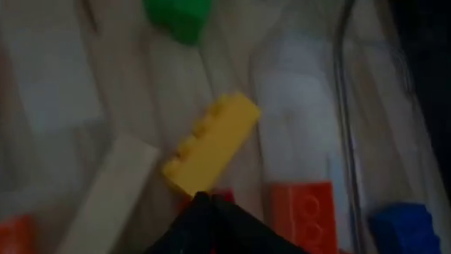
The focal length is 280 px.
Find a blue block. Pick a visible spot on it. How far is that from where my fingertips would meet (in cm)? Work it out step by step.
Where the fingertips would meet: at (211, 204), depth ≈ 10.9 cm
Blue block: at (402, 229), depth ≈ 18.8 cm
Forward = object depth - fingertip depth = 18.8 - 10.9 = 7.9 cm
Right of the fingertips ≈ 13.7 cm
Down from the fingertips ≈ 3.1 cm
Distance = √(forward² + right² + down²) = √(7.9² + 13.7² + 3.1²) = 16.1 cm
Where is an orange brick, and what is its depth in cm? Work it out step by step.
Position in the image: (303, 224)
Edge pixels: (273, 224), (334, 221)
Span in pixels = √((334 - 273)² + (224 - 221)²) = 61 px
Physical span ≈ 3.6 cm
Distance from the camera = focal length · physical span / span in pixels = 280 · 3.6 / 61 = 16.5 cm
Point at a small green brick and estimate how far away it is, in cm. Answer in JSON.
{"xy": [180, 16], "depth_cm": 15.6}
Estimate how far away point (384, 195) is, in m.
0.217
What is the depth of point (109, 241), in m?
0.153
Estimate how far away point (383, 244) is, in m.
0.195
